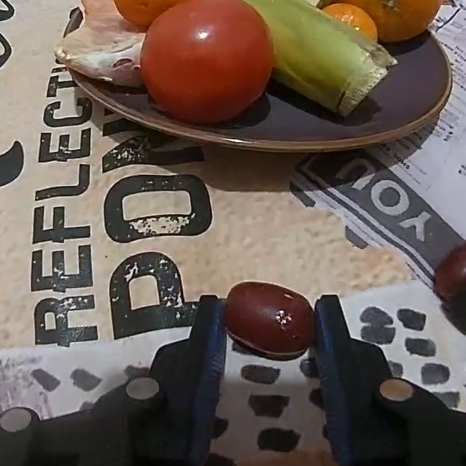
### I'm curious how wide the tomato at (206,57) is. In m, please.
~0.048 m.

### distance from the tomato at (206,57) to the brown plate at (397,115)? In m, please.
~0.082 m.

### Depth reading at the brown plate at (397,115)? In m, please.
~0.168 m.

